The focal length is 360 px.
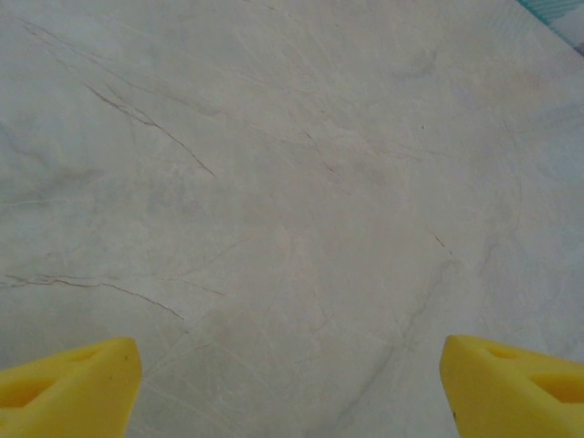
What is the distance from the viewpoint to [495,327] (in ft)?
0.77

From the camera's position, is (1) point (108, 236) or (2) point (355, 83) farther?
(2) point (355, 83)

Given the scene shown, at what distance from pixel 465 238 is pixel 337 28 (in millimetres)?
153

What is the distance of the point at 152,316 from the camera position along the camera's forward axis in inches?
4.72

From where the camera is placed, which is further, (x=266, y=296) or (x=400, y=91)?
(x=400, y=91)

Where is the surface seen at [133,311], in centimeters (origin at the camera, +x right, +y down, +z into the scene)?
(-5.0, 3.0, 11.7)

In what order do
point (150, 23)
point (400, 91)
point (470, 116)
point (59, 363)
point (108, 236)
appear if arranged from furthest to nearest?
point (470, 116) → point (400, 91) → point (150, 23) → point (108, 236) → point (59, 363)

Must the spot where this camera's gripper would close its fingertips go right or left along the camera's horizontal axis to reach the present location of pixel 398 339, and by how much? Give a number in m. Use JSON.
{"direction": "right", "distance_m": 0.056}

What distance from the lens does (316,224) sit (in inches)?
6.53

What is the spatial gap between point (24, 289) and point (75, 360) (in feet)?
0.13

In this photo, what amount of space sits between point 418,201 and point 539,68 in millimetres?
284

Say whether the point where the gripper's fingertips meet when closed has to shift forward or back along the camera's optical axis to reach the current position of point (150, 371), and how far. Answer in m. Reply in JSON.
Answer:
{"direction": "forward", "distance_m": 0.024}

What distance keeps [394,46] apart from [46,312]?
23.3 centimetres

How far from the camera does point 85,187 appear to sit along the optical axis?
4.54 inches

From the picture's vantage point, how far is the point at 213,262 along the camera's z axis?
135 millimetres

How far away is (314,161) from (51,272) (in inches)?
4.53

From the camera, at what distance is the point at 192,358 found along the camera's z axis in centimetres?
12.5

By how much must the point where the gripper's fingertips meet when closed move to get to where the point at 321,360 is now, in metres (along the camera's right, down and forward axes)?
(0.014, 0.026, 0.062)

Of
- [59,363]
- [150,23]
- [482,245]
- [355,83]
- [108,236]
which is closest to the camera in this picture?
[59,363]

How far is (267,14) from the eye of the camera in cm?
17.2

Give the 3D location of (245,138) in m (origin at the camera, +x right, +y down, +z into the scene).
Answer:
(-0.017, -0.035, 0.153)

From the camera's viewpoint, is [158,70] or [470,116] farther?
[470,116]

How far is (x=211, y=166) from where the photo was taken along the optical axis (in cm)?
14.2

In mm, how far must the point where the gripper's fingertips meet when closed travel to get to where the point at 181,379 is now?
50

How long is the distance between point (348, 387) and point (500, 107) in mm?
269

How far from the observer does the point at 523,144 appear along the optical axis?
31.2 centimetres

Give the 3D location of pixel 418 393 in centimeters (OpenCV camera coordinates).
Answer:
(6.8, 9.0, 18.4)
